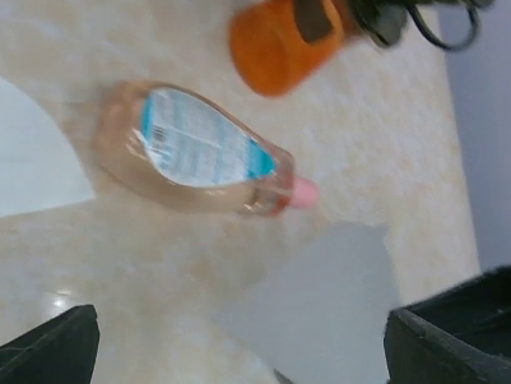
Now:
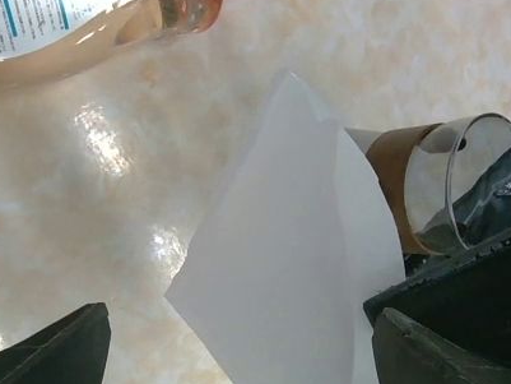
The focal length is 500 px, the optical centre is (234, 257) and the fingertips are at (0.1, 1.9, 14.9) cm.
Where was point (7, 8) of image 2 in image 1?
[196, 162]
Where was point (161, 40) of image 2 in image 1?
[241, 214]
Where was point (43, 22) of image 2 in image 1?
[208, 176]
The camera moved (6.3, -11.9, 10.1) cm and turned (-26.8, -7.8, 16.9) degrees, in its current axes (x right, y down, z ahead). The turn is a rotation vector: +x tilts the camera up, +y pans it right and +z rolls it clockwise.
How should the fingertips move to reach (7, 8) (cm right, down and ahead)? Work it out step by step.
Match in image 1: (196, 162)
Lens distortion: small
With the camera's turn undone = (196, 162) rotated by (26.8, 7.8, -16.9) degrees = (192, -113)
Shift in x = 192 - 7 = 185 px
Pixels from centre = 192 - 234 = -42 px
Depth = (focal length * move right - pixels from centre * move ahead) / shift = (500 * 6.3 - (-42) * 10.1) / 185 = (3150 - (-424.2)) / 185 = 3574.2 / 185 = 19.3 cm
Right of the camera: about -8.9 cm
Down from the camera: about -9.7 cm
From the fingertips = (right, down, depth) - fingertips = (-8.9, -9.7, 19.3) - (0.1, 1.9, 14.9) = (-9.0, -11.6, 4.4) cm
Between the fingers? no
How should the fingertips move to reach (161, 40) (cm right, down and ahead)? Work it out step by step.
Match in image 1: (241, 214)
Lens distortion: small
With the camera's turn undone = (241, 214) rotated by (26.8, 7.8, -16.9) degrees = (263, -62)
Shift in x = 263 - 161 = 102 px
Pixels from centre = 263 - 234 = 29 px
Depth = (focal length * move right - pixels from centre * move ahead) / shift = (500 * 6.3 - 29 * 10.1) / 102 = (3150 - 292.9) / 102 = 2857.1 / 102 = 28.0 cm
Right of the camera = (x - centre x) * depth / focal length = (161 - 234) * 28.0 / 500 = -4.1 cm
Down from the camera = (y - centre y) * depth / focal length = (40 - 257) * 28.0 / 500 = -12.2 cm
From the fingertips = (right, down, depth) - fingertips = (-4.1, -12.2, 28.0) - (0.1, 1.9, 14.9) = (-4.2, -14.1, 13.1) cm
Between the fingers? no
